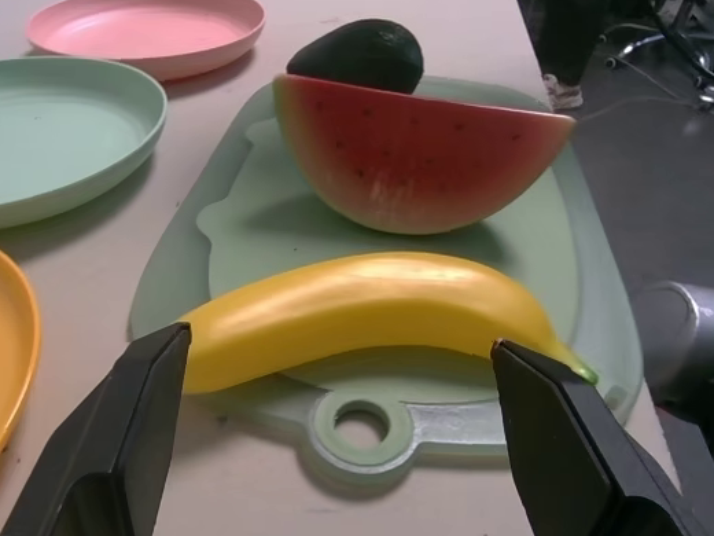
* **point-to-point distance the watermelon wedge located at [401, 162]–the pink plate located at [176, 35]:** 332 mm
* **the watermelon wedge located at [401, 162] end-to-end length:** 114 mm
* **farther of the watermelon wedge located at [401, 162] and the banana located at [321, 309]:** The watermelon wedge
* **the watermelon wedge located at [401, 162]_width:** 60 mm
